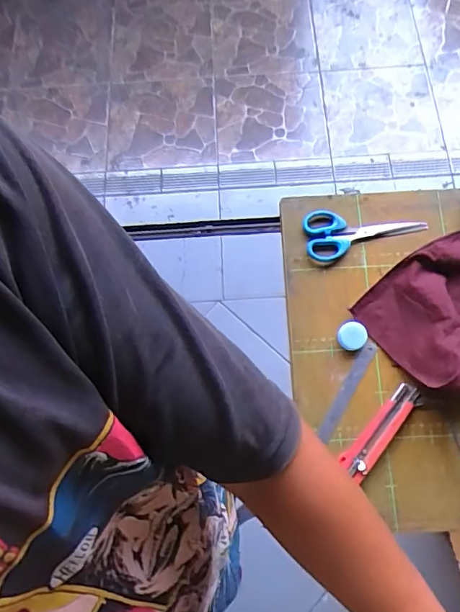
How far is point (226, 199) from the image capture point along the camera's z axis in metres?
1.568

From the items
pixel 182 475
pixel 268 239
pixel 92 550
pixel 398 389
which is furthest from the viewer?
pixel 268 239

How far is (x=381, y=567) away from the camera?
1.016ft

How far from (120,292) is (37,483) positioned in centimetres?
10.0

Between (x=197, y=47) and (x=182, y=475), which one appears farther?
(x=197, y=47)

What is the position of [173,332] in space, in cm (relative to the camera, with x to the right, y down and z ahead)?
(-3.2, 1.5, 26.4)

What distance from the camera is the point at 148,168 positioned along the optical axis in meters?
1.610

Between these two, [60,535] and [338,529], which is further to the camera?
[338,529]

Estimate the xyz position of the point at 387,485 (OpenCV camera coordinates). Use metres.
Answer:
(0.171, 0.196, 0.509)

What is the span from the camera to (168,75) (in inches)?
69.36

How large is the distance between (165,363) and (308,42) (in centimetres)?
175.5

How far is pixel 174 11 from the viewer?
184.0cm

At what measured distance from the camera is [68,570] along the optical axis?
0.271 meters

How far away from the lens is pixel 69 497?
0.796 ft

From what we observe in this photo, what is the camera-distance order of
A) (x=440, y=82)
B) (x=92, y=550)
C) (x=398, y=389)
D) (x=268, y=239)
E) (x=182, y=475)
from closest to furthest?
(x=92, y=550) → (x=182, y=475) → (x=398, y=389) → (x=268, y=239) → (x=440, y=82)

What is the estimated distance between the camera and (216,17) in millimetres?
1897

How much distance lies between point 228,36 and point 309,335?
1.583 metres

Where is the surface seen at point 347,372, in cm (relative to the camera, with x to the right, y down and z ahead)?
(13.7, 7.7, 54.3)

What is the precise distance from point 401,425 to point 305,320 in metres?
0.160

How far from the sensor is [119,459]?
0.834 ft

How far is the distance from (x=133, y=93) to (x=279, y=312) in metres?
0.959

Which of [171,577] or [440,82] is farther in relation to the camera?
[440,82]

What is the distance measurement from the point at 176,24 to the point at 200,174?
27.22 inches
